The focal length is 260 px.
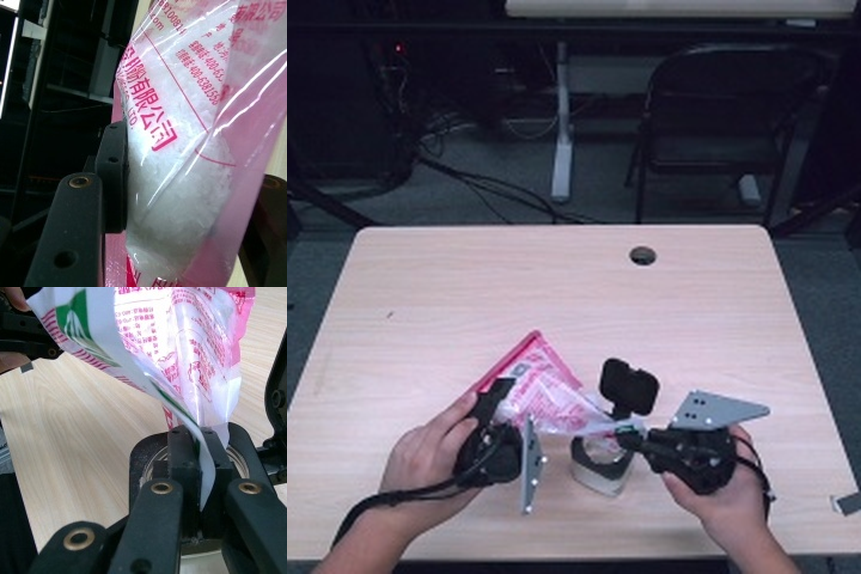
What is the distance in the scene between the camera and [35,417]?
366 mm

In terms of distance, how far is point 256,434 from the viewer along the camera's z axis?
252mm

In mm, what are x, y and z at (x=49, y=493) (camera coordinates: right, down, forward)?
(-92, 62, 264)

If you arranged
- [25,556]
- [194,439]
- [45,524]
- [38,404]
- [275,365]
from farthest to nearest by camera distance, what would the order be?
[38,404] > [25,556] > [45,524] > [275,365] > [194,439]

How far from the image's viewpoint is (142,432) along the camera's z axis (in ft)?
0.965

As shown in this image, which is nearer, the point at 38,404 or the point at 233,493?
the point at 233,493

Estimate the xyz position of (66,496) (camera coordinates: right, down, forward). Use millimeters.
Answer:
(-73, 64, 255)

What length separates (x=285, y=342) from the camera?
0.125 m

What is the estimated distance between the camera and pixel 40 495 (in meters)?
0.264

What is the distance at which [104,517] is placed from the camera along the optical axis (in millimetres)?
229

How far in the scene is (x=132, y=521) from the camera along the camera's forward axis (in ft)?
0.199

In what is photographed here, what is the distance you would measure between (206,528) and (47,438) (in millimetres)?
283

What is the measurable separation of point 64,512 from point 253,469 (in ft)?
0.589

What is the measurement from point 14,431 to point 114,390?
139mm

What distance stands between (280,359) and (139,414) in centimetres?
20.4

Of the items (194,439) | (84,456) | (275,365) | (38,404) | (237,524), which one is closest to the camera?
(237,524)

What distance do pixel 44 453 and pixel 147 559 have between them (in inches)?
11.05

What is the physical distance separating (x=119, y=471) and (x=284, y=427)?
169 millimetres

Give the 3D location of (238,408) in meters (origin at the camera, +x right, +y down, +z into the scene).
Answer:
(0.107, -0.025, 0.283)

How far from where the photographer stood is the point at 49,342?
183mm

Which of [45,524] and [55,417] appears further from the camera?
[55,417]

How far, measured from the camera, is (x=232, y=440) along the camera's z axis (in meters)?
0.146

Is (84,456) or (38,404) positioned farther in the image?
(38,404)
